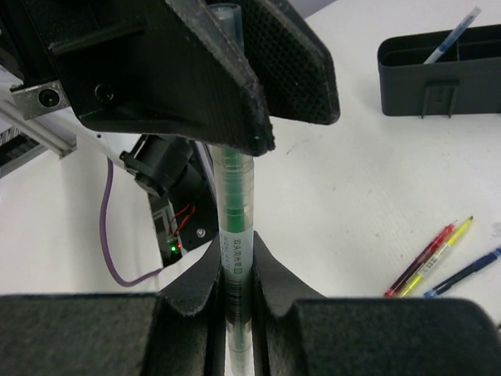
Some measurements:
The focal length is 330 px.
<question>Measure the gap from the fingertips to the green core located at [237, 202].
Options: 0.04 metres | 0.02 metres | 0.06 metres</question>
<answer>0.06 metres</answer>
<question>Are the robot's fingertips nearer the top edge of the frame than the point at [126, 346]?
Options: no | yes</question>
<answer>yes</answer>
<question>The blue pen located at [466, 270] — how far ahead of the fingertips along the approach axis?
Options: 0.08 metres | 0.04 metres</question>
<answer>0.08 metres</answer>
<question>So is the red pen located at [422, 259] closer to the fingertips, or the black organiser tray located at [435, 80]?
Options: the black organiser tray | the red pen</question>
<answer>the red pen</answer>
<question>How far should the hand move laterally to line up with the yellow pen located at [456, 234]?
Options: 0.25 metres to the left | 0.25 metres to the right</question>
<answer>0.25 metres to the right</answer>
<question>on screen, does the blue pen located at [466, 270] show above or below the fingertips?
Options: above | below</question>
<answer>below</answer>
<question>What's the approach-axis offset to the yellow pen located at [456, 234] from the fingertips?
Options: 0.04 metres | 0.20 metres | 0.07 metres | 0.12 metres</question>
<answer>0.12 metres</answer>
